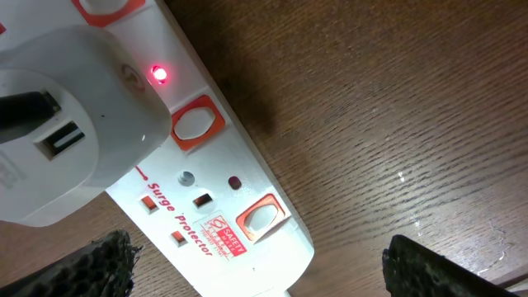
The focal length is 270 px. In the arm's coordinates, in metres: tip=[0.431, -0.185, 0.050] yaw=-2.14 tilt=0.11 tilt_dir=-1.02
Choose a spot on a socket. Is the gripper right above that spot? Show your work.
Socket: at (247, 190)
Spot straight below the gripper: (258, 200)
Error right in the picture ≈ -0.005 m
Error up in the picture ≈ 0.006 m
Picture right, in the arm's axes = (cos(yaw), sin(yaw)) = (cos(-2.14), sin(-2.14)) = (-0.539, -0.842)
Picture up, in the arm's axes = (-sin(yaw), cos(yaw)) = (0.842, -0.539)
Move = error right * picture right + error up * picture up = -0.005 * (-0.539, -0.842) + 0.006 * (0.842, -0.539) = (0.008, 0.001) m
New position = tip + move = (0.431, -0.185) + (0.008, 0.001) = (0.439, -0.184) m
Distance to move = sqrt(0.008^2 + 0.001^2) = 0.008 m
Lined up (within 0.02 m)? 0.008 < 0.02, so yes
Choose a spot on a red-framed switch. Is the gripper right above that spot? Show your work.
Red-framed switch: at (194, 124)
Spot straight below the gripper: (258, 200)
Error right in the picture ≈ -0.026 m
Error up in the picture ≈ 0.038 m
Picture right, in the arm's axes = (cos(yaw), sin(yaw)) = (cos(-2.14), sin(-2.14)) = (-0.539, -0.842)
Picture up, in the arm's axes = (-sin(yaw), cos(yaw)) = (0.842, -0.539)
Move = error right * picture right + error up * picture up = -0.026 * (-0.539, -0.842) + 0.038 * (0.842, -0.539) = (0.046, 0.001) m
New position = tip + move = (0.431, -0.185) + (0.046, 0.001) = (0.477, -0.184) m
Distance to move = sqrt(0.046^2 + 0.001^2) = 0.046 m
Lined up (within 0.02 m)? 0.046 >= 0.02, so no
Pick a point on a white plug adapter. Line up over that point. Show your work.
White plug adapter: at (57, 141)
Spot straight below the gripper: (258, 200)
Error right in the picture ≈ -0.058 m
Error up in the picture ≈ 0.041 m
Picture right, in the arm's axes = (cos(yaw), sin(yaw)) = (cos(-2.14), sin(-2.14)) = (-0.539, -0.842)
Picture up, in the arm's axes = (-sin(yaw), cos(yaw)) = (0.842, -0.539)
Move = error right * picture right + error up * picture up = -0.058 * (-0.539, -0.842) + 0.041 * (0.842, -0.539) = (0.066, 0.027) m
New position = tip + move = (0.431, -0.185) + (0.066, 0.027) = (0.497, -0.158) m
Distance to move = sqrt(0.066^2 + 0.027^2) = 0.071 m
Lined up to begin with (within 0.02 m)? 0.071 >= 0.02, so no
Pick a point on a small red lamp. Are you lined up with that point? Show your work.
Small red lamp: at (158, 74)
Spot straight below the gripper: (258, 200)
Error right in the picture ≈ -0.039 m
Error up in the picture ≈ 0.057 m
Picture right, in the arm's axes = (cos(yaw), sin(yaw)) = (cos(-2.14), sin(-2.14)) = (-0.539, -0.842)
Picture up, in the arm's axes = (-sin(yaw), cos(yaw)) = (0.842, -0.539)
Move = error right * picture right + error up * picture up = -0.039 * (-0.539, -0.842) + 0.057 * (0.842, -0.539) = (0.069, 0.002) m
New position = tip + move = (0.431, -0.185) + (0.069, 0.002) = (0.500, -0.183) m
Distance to move = sqrt(0.069^2 + 0.002^2) = 0.069 m
Lined up (within 0.02 m)? 0.069 >= 0.02, so no
